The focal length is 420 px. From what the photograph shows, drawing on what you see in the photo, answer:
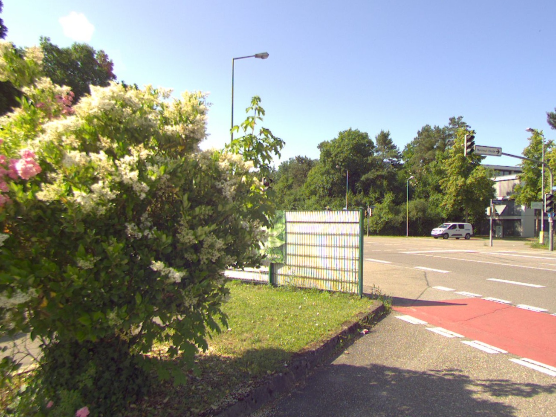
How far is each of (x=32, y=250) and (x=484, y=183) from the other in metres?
54.7

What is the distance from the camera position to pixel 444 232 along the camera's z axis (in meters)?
45.9

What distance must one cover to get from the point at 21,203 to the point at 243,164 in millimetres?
1686

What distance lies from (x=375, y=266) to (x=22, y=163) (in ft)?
37.9

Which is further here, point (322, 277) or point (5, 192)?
point (322, 277)

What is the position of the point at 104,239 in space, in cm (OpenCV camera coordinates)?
(-89, 16, 218)

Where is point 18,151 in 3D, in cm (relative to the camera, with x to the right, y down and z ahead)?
(-126, -27, 207)

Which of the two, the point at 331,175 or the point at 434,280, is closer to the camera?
the point at 434,280

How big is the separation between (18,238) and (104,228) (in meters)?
0.46

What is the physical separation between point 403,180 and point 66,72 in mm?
67379

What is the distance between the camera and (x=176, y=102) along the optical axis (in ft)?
7.98

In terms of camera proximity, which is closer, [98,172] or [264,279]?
[98,172]

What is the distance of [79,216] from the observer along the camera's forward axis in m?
2.23

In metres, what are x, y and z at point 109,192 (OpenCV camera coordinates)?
(-0.93, -0.09, 2.34)

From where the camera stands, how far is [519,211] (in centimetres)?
6690

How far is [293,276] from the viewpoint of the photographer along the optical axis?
8.05 metres

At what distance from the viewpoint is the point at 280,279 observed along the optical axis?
828 cm

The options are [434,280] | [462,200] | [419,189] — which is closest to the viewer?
[434,280]

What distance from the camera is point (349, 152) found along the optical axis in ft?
206

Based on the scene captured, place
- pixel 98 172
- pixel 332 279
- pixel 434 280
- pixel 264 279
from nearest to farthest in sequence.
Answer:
pixel 98 172 < pixel 332 279 < pixel 264 279 < pixel 434 280

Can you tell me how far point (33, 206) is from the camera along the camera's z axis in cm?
219

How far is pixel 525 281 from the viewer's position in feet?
30.8

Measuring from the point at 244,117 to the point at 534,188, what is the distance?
61194 mm
